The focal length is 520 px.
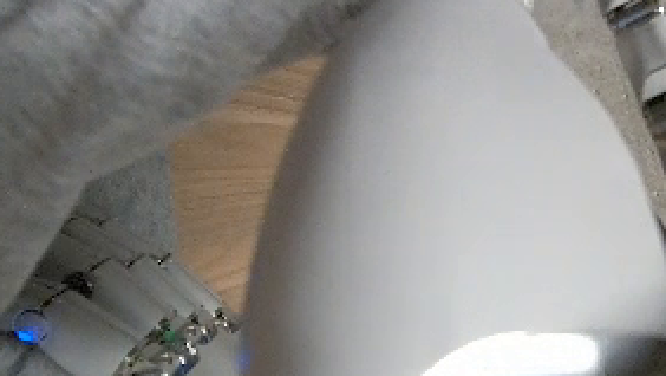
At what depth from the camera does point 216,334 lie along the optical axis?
335mm

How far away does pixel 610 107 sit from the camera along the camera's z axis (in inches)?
27.18

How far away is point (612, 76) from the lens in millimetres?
683

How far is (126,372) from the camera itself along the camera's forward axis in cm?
29.4

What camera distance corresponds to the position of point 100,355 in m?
0.287

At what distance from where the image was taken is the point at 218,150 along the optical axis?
1.329 feet

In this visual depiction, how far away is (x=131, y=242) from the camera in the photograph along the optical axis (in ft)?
1.097

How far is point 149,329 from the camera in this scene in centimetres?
30.5
